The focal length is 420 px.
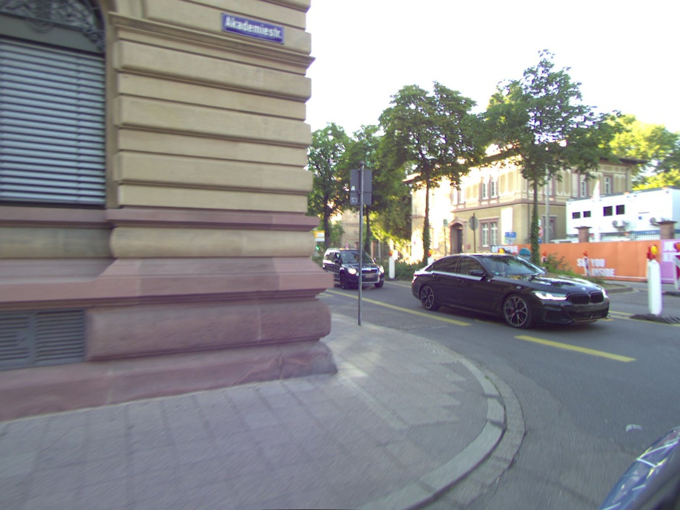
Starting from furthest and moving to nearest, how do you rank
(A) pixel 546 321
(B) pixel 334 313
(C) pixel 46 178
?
(B) pixel 334 313 > (A) pixel 546 321 > (C) pixel 46 178

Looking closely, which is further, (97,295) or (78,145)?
(78,145)

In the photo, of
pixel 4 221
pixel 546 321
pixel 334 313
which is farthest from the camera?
pixel 334 313

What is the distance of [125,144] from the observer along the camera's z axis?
13.4ft

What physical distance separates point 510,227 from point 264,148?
1493 inches

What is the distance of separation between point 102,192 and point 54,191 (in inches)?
17.5

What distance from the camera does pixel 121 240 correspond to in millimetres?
3986

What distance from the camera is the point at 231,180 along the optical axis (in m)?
4.55

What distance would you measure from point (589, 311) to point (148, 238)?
303 inches

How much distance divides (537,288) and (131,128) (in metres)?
7.35

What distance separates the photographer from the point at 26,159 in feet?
13.3

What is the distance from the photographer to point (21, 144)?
159 inches

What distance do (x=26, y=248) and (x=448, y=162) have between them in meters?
22.2

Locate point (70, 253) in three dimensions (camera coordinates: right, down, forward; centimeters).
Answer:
(-275, -1, 412)

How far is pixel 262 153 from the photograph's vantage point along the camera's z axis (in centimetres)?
476

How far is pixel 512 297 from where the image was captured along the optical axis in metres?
8.93

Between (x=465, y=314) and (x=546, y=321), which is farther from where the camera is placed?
(x=465, y=314)

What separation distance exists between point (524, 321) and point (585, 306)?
105cm

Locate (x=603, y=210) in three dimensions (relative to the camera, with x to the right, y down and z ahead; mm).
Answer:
(19832, -3255, 33355)

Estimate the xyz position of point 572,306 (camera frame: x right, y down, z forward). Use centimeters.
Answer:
(422, 91, 804)

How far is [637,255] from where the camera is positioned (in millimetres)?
22181

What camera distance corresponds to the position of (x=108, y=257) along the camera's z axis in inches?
168
